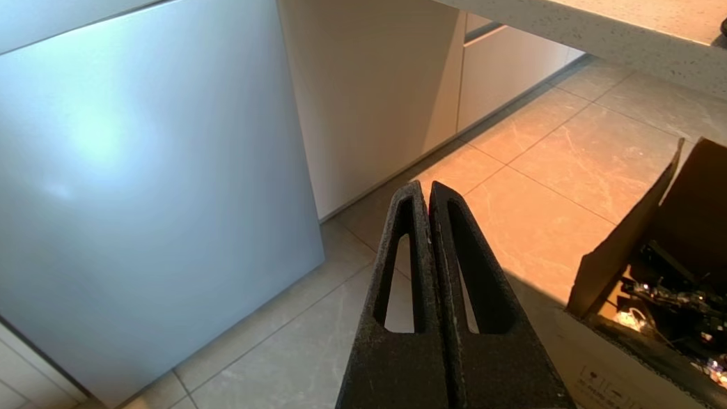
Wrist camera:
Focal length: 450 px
Prompt: Figure out whether the spot at (498, 180) or the spot at (699, 340) is nearer the camera.
Response: Should be the spot at (699, 340).

Prompt: Is the camera closer to the spot at (72, 146) than to the spot at (666, 49)? (Y/N)
Response: N

Prompt: Let me check the distance from the spot at (85, 112) to the spot at (289, 39).
Response: Close to 40.2 cm.

Prompt: Does the spot at (85, 112) or the spot at (456, 139) sit farther from the camera?
Response: The spot at (456, 139) is further away.

Prompt: Determine whether the spot at (289, 39) is located at a distance greater than 71 cm from the camera. (Y/N)
Response: Y

Prompt: How far is the spot at (456, 139) away from the spot at (666, 49)?
Response: Roughly 123.5 cm in a straight line.

Prompt: Q: distance between the spot at (699, 340) and the spot at (72, 146)?
Response: I'd say 132.0 cm.

